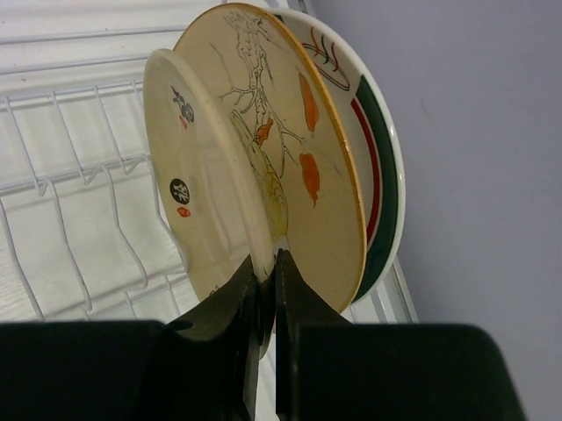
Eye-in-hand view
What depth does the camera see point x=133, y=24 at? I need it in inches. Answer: Roughly 12.4 inches from the viewpoint.
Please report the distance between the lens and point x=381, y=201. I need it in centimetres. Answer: Somewhere near 17.4 centimetres.
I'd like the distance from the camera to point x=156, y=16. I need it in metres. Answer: The depth is 0.327 metres.
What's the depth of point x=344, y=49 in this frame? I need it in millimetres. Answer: The camera is 164 millimetres from point x=344, y=49.
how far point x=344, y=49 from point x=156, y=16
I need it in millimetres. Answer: It's about 248 millimetres.
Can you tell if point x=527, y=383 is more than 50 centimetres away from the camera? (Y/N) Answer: N
